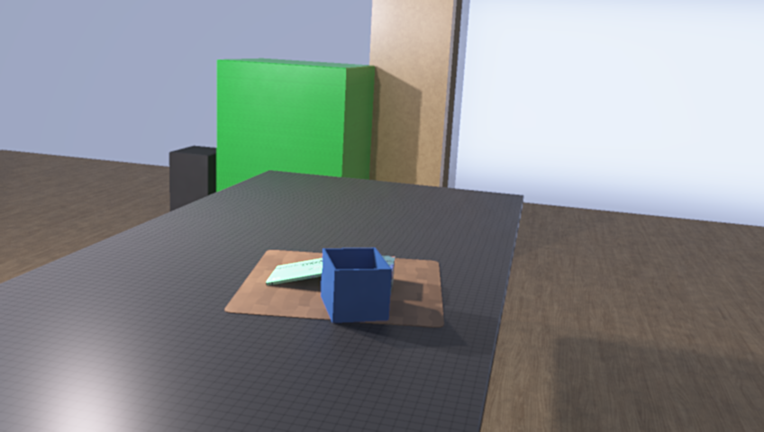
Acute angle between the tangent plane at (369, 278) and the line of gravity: 0°
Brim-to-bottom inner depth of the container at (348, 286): 3 inches
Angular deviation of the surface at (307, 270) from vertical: 76°
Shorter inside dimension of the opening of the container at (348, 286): 3 inches
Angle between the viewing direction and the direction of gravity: 76°
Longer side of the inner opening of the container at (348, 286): 4 inches
